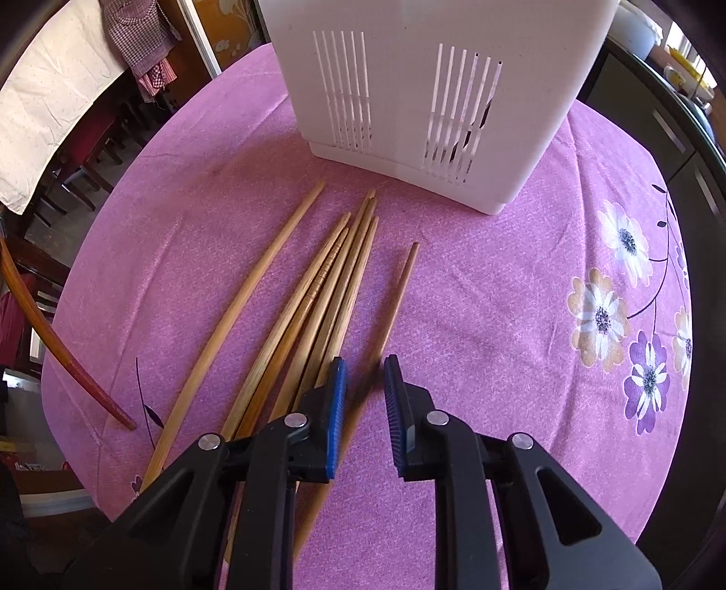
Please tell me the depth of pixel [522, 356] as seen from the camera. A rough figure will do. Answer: 0.12 metres or so.
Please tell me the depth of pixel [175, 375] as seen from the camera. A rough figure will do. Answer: 0.13 metres or so.
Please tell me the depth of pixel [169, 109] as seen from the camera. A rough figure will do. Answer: 1.31 metres or so.
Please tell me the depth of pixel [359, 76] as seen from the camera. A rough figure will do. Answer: 0.09 metres or so.
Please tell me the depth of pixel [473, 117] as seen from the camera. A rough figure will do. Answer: 0.09 metres or so.
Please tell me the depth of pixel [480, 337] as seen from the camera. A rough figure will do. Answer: 0.13 metres or so.
